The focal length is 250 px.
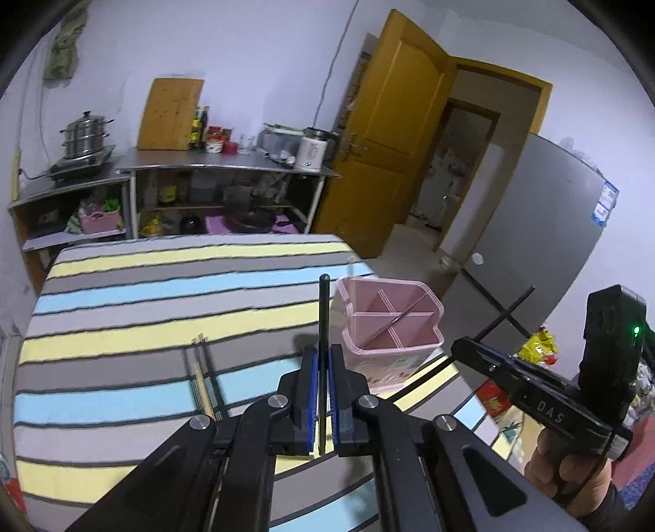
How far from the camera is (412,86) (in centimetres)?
122.0

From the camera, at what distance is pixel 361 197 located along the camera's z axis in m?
1.709

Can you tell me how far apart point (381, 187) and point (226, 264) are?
157.3 cm

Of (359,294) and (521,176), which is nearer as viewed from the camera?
(359,294)

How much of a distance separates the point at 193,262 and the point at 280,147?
45.42 inches

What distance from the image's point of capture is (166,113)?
928mm

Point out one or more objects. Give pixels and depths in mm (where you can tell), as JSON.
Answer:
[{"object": "striped tablecloth", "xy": [143, 327], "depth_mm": 306}, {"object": "pink divided utensil holder", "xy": [395, 368], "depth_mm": 318}, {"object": "black chopstick", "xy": [324, 310]}, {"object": "yellow door", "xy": [380, 135], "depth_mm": 1412}]

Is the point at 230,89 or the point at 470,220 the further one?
the point at 470,220

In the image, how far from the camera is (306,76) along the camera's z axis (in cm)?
121.0

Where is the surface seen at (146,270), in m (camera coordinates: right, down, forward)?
(-0.342, -0.030, 0.395)

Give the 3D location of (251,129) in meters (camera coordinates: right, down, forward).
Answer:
(-0.460, -0.980, 1.312)

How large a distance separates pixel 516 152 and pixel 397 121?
166.3cm

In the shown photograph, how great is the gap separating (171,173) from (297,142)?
751 millimetres

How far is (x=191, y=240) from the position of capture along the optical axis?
20.12 inches

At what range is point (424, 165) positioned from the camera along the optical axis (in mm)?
2989

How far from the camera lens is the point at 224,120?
1.184m

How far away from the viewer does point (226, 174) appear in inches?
53.71
